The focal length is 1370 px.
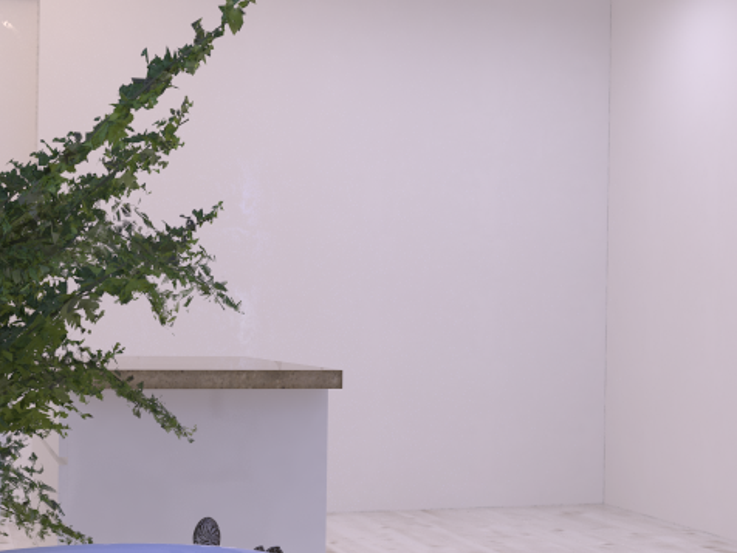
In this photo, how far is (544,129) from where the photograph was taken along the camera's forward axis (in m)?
7.25

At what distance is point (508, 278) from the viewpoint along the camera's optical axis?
7169mm

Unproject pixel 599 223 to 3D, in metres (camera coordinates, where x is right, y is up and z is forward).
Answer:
(1.24, 0.28, 7.33)

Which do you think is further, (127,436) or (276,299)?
(276,299)

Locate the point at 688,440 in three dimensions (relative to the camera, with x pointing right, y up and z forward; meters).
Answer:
(1.53, -0.78, 6.47)

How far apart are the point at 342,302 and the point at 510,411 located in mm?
1071

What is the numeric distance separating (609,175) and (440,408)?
1.56m

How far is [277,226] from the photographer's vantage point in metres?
6.82

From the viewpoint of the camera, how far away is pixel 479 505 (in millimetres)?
7088

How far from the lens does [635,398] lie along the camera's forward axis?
699 centimetres

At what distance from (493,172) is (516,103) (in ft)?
1.29

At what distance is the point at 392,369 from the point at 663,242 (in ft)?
4.93

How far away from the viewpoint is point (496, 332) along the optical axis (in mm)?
7143

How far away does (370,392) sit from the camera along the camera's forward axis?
22.8 ft

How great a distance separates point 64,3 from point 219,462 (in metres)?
3.77

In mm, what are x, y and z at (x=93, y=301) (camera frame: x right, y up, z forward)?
(-123, -11, 622)

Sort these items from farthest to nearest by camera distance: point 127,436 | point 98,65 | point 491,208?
point 491,208 > point 98,65 > point 127,436

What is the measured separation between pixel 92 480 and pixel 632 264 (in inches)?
170

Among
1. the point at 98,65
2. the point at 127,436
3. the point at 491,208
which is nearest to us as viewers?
the point at 127,436

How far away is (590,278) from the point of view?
7306 mm

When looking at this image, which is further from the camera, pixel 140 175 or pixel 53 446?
pixel 140 175

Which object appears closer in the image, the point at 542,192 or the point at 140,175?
the point at 140,175

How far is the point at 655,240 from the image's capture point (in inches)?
269
